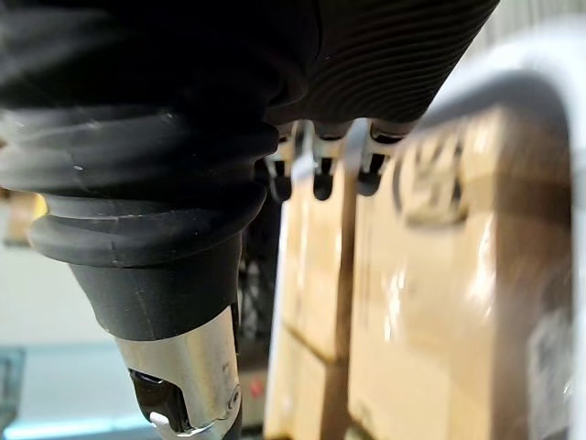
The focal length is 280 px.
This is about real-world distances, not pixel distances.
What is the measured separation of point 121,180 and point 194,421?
0.241 ft

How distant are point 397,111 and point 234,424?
5.23 inches

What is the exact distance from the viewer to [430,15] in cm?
6.8

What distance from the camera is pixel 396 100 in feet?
0.32

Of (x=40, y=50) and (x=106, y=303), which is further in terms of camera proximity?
(x=106, y=303)

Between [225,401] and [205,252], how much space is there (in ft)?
0.18

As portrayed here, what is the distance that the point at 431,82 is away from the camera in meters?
0.09

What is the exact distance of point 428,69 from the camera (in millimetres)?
84

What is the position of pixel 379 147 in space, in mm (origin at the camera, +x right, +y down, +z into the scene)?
(50, -46, 151)

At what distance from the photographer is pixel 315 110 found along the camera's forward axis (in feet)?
0.32

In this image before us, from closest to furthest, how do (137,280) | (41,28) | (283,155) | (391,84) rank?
(41,28), (137,280), (391,84), (283,155)

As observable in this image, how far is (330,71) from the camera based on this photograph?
0.08 metres

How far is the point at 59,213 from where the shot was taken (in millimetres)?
57

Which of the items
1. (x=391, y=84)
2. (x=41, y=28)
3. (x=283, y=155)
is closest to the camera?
(x=41, y=28)

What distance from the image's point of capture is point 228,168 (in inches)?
2.32

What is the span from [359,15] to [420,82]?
0.04 meters

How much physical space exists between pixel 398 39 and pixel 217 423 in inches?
4.98

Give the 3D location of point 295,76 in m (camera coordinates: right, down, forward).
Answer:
(0.002, -0.037, 0.067)

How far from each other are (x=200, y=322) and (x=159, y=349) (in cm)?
1.2

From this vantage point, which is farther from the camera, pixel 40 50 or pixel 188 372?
pixel 188 372

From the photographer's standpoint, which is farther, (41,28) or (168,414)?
(168,414)

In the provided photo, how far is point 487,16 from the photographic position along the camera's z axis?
77mm

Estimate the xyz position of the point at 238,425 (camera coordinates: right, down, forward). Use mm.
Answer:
(-19, 76, 109)
